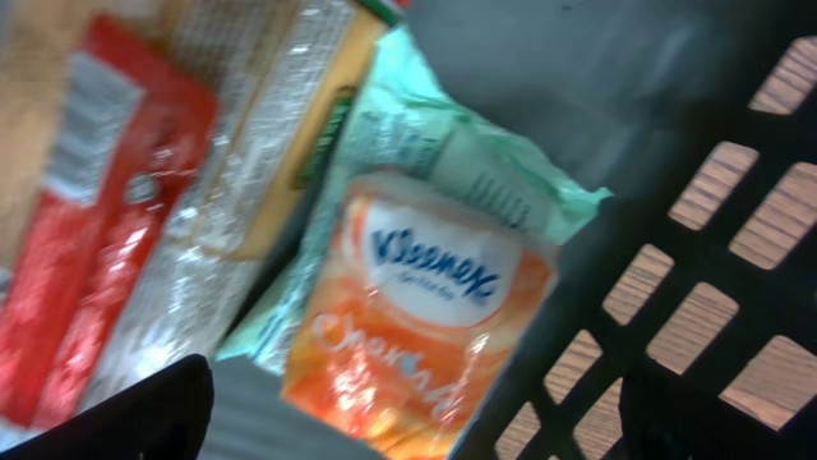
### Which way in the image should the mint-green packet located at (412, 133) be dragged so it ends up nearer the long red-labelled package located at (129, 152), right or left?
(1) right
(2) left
2

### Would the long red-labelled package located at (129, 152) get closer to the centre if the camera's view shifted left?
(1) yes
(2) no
1

